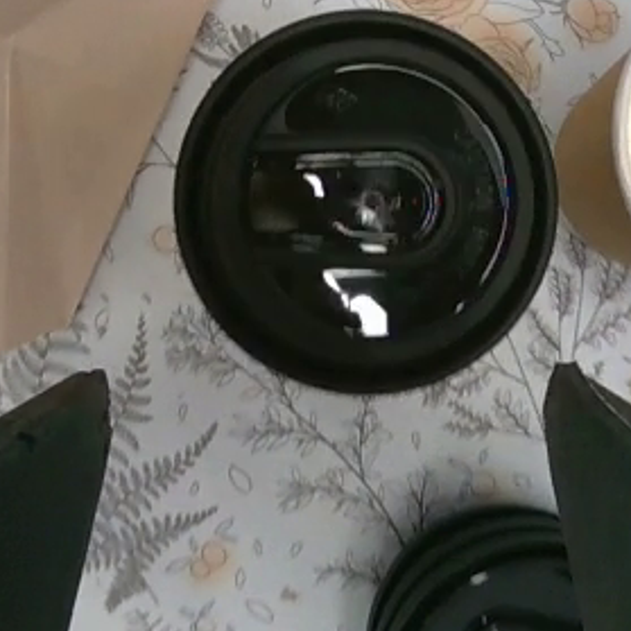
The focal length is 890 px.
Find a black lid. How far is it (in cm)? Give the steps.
Position in the image: (367, 179)
Edges: (366, 12), (366, 392)
Span in the image = 392 - 12 = 380 px
True span ≈ 8.3 cm
Depth = focal length · true span / span in the image = 890 · 8.3 / 380 = 19.4 cm
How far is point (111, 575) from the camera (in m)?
0.295
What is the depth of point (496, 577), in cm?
26.0
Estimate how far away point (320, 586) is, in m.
0.300
